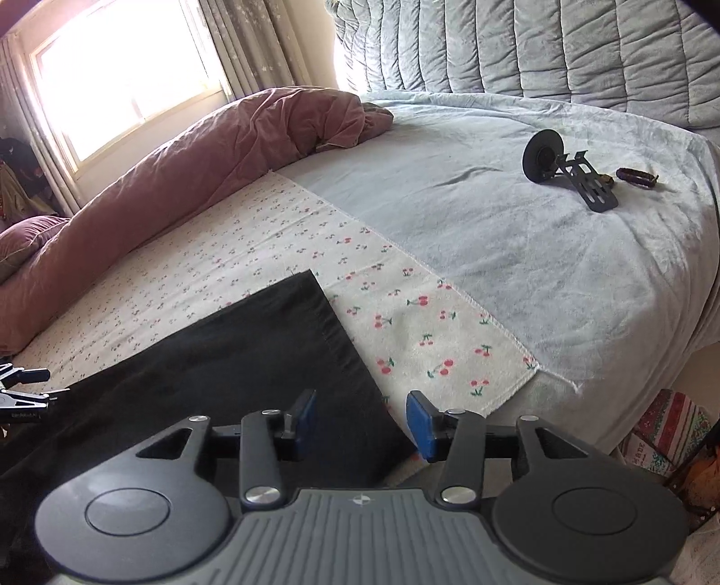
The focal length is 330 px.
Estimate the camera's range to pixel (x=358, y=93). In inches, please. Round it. about 51 inches
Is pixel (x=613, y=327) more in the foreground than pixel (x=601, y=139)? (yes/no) yes
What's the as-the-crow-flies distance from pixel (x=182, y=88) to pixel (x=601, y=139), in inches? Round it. about 101 inches
